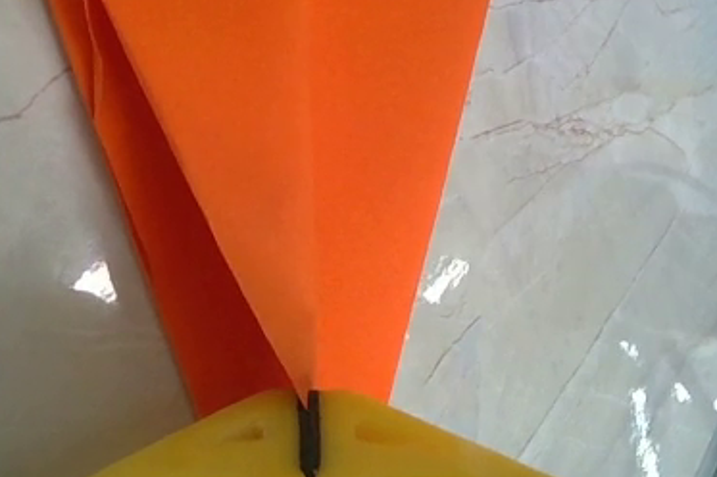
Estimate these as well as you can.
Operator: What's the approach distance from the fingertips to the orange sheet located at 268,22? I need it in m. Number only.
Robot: 0.026
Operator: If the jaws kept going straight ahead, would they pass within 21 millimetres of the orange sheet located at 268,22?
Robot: no
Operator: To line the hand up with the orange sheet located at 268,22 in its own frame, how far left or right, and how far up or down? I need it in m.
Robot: 0.006 to the left, then 0.045 up
